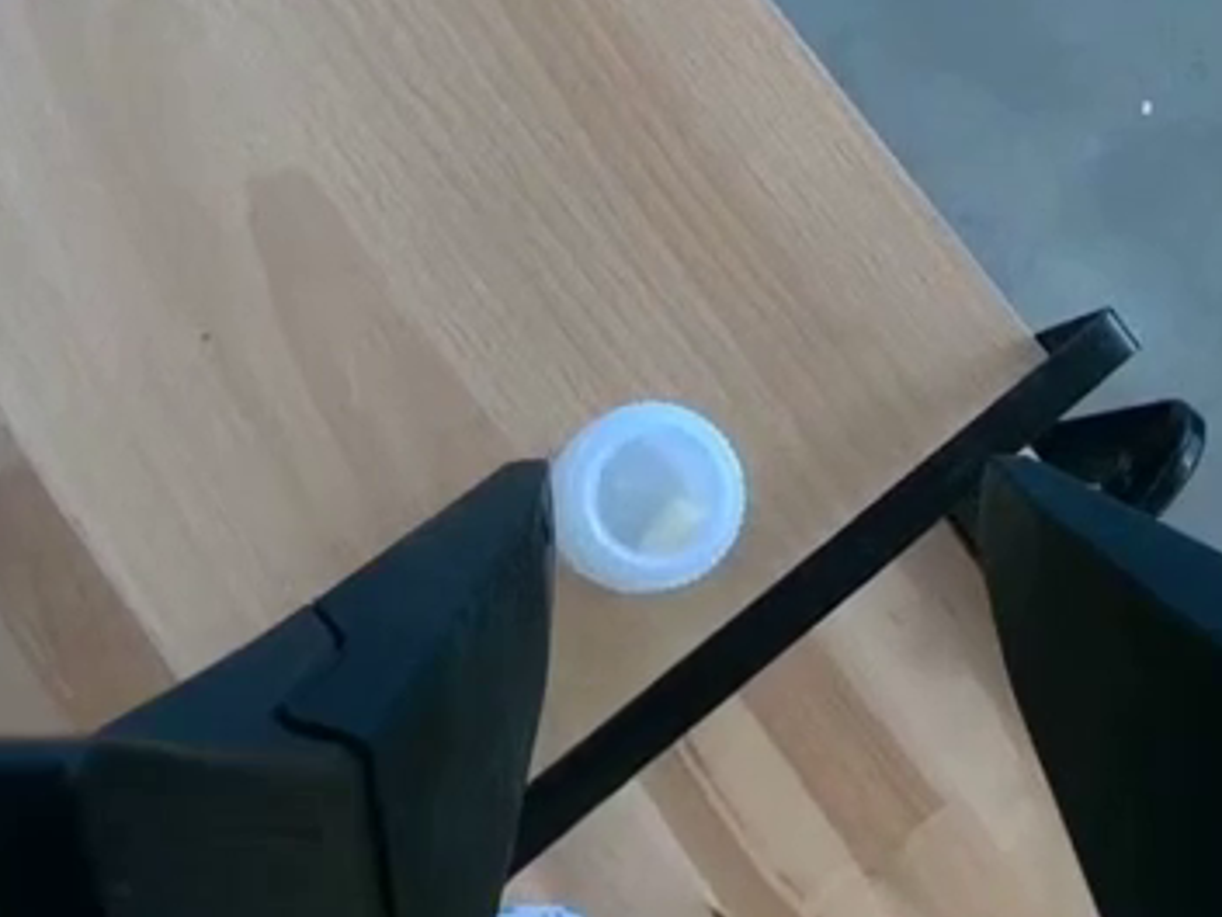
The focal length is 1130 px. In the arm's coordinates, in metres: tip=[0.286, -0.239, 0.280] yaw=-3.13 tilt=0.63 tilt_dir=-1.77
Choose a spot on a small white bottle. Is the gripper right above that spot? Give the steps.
Small white bottle: at (643, 477)
Where the gripper would land: (668, 545)
Offset right in the picture ≈ -0.004 m
Offset up in the picture ≈ 0.011 m
Picture right, in the arm's axes = (cos(yaw), sin(yaw)) = (cos(-3.13), sin(-3.13)) = (-1.000, -0.012)
Picture up, in the arm's axes = (-sin(yaw), cos(yaw)) = (0.012, -1.000)
Move = offset right × picture right + offset up × picture up = -0.004 × (-1.000, -0.012) + 0.011 × (0.012, -1.000) = (0.004, -0.011) m
Target = tip + move = (0.286, -0.239) + (0.004, -0.011) = (0.290, -0.250) m
Distance to move = √(0.004² + (-0.011)²) = 0.012 m
Lined up (within 0.02 m)? 0.012 < 0.02, so yes
